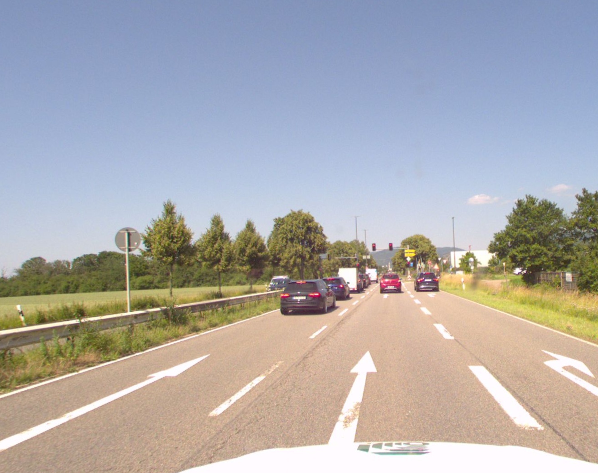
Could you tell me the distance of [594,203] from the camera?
39060mm

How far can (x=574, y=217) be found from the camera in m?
40.2

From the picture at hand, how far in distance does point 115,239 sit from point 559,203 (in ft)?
133

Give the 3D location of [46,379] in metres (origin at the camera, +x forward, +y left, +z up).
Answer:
(7.73, 3.86, -2.25)

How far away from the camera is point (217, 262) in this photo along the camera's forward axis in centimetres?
5690

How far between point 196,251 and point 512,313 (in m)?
36.3

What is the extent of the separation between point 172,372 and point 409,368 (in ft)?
12.9

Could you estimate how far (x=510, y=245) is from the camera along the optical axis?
4290 cm

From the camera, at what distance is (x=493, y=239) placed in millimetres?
41208

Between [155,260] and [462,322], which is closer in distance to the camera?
[462,322]

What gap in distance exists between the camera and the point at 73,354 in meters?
8.74

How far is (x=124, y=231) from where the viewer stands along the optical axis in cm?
1189

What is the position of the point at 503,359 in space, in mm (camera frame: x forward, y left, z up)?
(7062, -3555, -2109)

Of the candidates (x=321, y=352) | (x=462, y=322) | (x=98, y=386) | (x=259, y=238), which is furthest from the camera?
(x=259, y=238)

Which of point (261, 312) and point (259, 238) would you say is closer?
point (261, 312)

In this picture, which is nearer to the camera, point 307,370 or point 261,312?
point 307,370

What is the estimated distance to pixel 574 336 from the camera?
357 inches

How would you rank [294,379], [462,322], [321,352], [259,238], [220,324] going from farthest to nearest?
[259,238] > [220,324] > [462,322] > [321,352] > [294,379]

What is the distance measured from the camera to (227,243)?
56.1 meters

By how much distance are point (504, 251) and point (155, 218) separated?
34.3 meters

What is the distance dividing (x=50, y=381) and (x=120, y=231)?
15.9 ft

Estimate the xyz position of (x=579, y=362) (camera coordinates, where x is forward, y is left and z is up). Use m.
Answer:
(6.42, -4.60, -2.04)

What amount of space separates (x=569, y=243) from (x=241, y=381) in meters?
42.4
